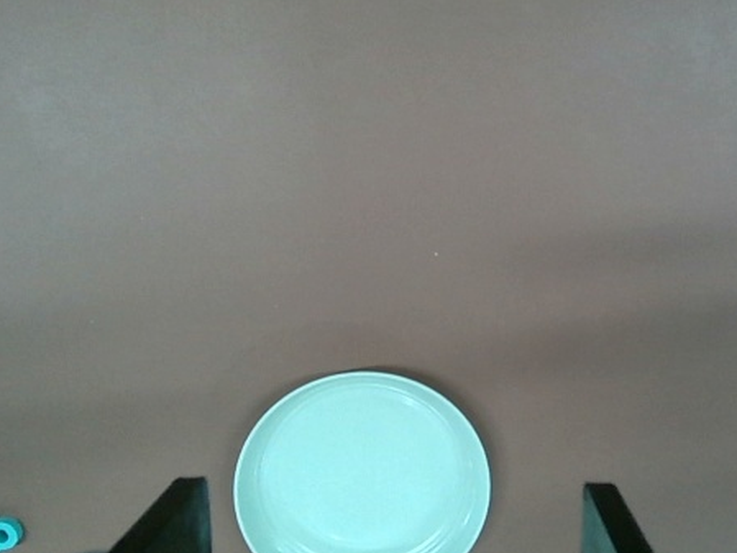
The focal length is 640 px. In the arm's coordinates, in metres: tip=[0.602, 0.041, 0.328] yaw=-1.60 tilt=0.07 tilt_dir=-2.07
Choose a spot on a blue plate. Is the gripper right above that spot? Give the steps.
Blue plate: at (365, 476)
Where the gripper would land: (399, 280)
Error right in the picture ≈ -0.031 m
Error up in the picture ≈ -0.160 m
Picture right, in the arm's axes = (cos(yaw), sin(yaw)) = (cos(-1.60), sin(-1.60)) = (-0.029, -1.000)
Picture up, in the arm's axes = (-sin(yaw), cos(yaw)) = (1.000, -0.029)
Move = error right × picture right + error up × picture up = -0.031 × (-0.029, -1.000) + (-0.160) × (1.000, -0.029) = (-0.159, 0.036) m
Target = tip + move = (0.602, 0.041) + (-0.159, 0.036) = (0.443, 0.077) m
Length of the move = √((-0.159)² + 0.036²) = 0.163 m
Lined up (within 0.02 m)? 0.163 ≥ 0.02, so no
